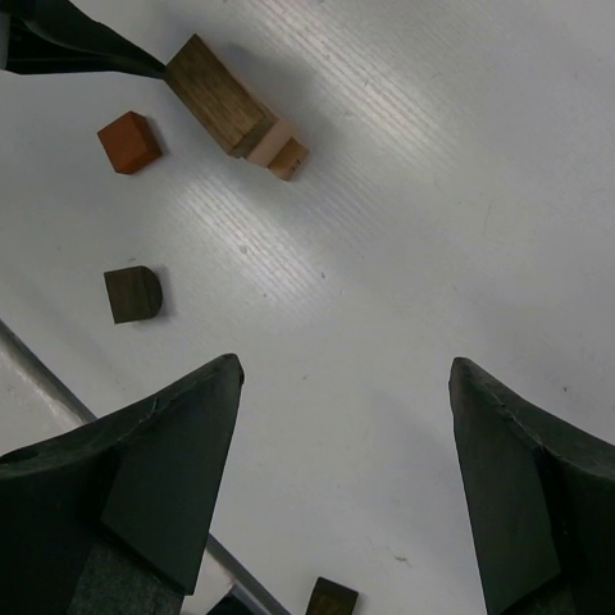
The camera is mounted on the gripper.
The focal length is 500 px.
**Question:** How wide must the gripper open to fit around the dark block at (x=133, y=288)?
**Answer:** About 1.3in

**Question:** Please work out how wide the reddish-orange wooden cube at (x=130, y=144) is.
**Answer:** About 1.3in

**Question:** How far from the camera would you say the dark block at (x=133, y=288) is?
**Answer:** About 13.0in

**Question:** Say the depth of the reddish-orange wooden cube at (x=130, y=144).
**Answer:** About 12.7in

